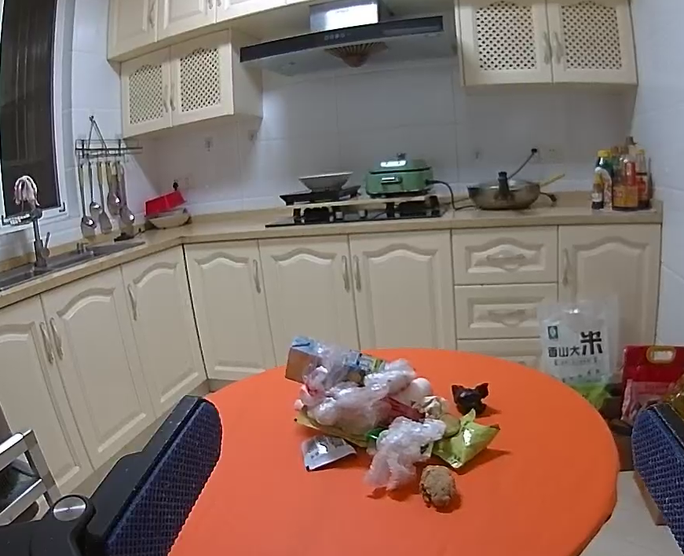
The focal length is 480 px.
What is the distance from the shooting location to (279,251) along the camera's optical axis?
2.26 metres

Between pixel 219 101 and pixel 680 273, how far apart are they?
2.35m

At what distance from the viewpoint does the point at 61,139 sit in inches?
91.59

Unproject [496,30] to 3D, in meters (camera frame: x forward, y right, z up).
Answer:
(2.044, 0.689, 1.162)

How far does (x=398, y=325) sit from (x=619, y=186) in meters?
1.12

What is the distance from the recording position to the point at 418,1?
2229 mm

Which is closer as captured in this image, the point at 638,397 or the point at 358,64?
the point at 638,397

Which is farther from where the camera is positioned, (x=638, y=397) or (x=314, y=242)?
(x=314, y=242)

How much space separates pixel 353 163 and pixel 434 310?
3.261 feet

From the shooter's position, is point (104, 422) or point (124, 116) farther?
point (124, 116)

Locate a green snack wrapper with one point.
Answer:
[464, 443]

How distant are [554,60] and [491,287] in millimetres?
1104

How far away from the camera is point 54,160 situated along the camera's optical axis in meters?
2.34

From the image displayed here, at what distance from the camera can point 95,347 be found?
6.157 feet

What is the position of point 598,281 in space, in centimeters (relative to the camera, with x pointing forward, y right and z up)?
(178.9, 100.9, -2.2)

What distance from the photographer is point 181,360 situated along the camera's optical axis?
236.4cm

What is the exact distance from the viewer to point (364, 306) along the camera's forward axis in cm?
218.3

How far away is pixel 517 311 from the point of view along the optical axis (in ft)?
6.42
